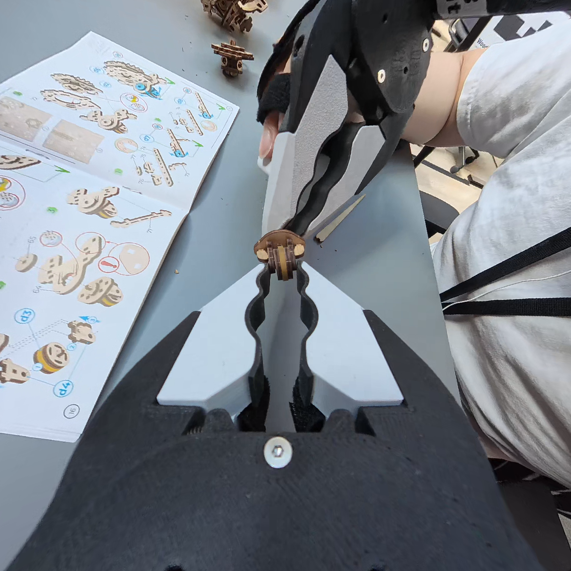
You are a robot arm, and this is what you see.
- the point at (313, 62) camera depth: 11.6cm
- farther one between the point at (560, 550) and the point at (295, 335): The point at (560, 550)
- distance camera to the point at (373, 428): 5.8cm
